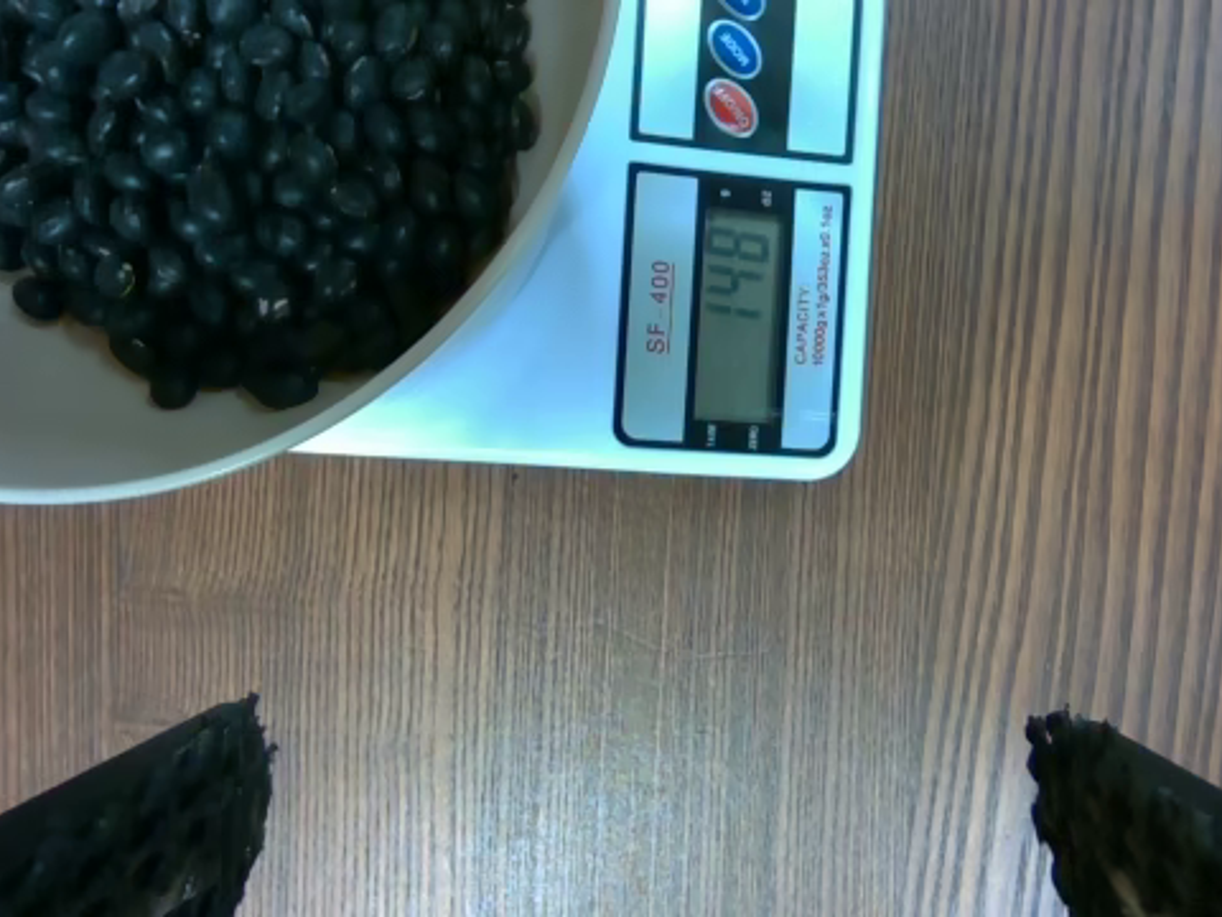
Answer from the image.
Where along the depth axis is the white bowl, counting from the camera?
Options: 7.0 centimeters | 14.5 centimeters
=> 14.5 centimeters
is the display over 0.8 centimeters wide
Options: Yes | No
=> Yes
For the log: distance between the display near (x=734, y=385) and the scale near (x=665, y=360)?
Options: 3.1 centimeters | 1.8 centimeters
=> 1.8 centimeters
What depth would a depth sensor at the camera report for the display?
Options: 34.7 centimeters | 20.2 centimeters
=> 20.2 centimeters
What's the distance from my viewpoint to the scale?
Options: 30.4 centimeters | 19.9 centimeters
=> 19.9 centimeters
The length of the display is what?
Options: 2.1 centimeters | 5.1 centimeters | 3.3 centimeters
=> 5.1 centimeters
